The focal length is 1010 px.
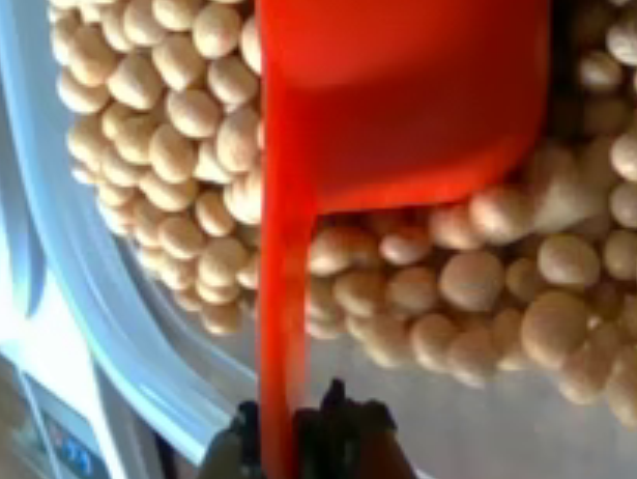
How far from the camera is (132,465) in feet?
1.085

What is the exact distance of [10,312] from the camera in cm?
33.7

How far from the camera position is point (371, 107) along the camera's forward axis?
0.332 feet

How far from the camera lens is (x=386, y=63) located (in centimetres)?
10.0

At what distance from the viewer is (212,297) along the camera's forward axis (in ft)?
0.454
